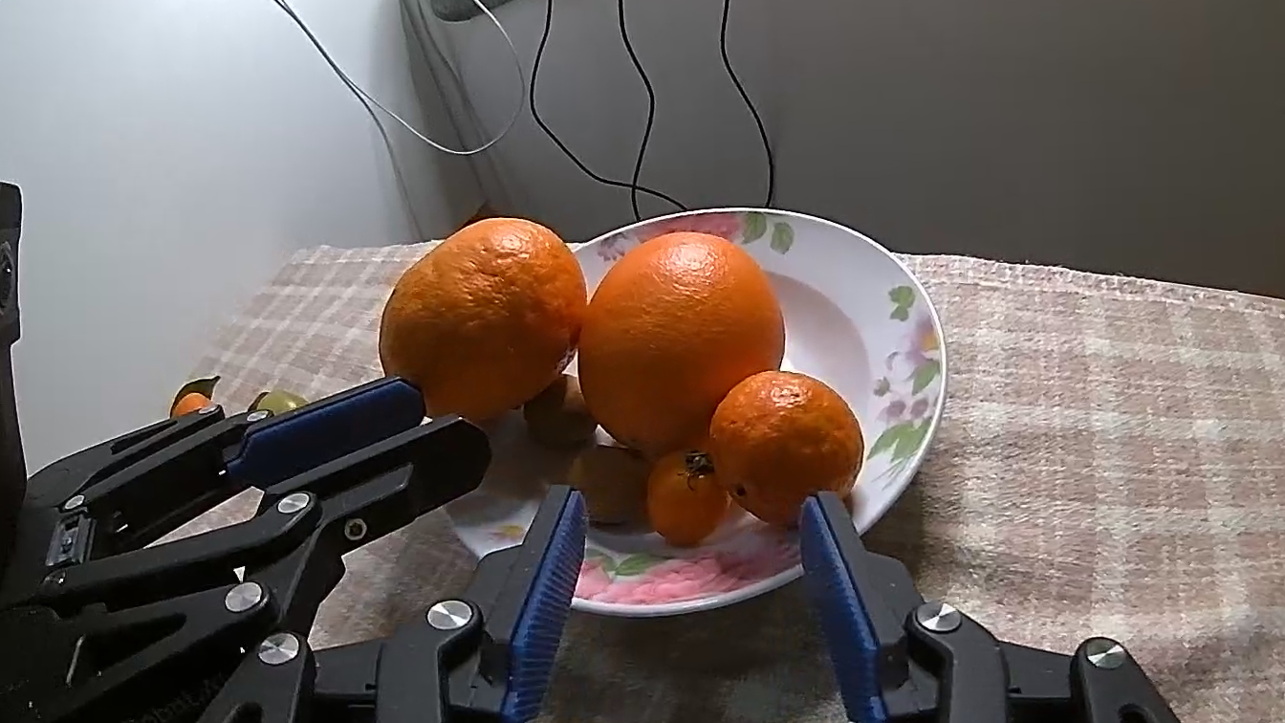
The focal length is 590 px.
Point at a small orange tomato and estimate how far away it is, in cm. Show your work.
Pixel: (685, 497)
Edge pixels: (661, 457), (705, 540)
Size in pixels = sqrt((705 - 661)^2 + (540 - 457)^2) = 94 px
True size: about 2.6 cm
Distance = focal length * true size / size in pixels = 590 * 2.6 / 94 = 16.3 cm
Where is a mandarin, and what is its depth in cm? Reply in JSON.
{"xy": [785, 445], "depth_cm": 13.2}
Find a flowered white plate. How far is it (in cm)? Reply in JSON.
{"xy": [914, 335], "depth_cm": 18.0}
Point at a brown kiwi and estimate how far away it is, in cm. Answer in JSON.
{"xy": [613, 483], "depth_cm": 17.5}
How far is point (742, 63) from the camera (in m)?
0.483
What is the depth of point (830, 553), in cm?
9.7
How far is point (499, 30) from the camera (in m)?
0.527
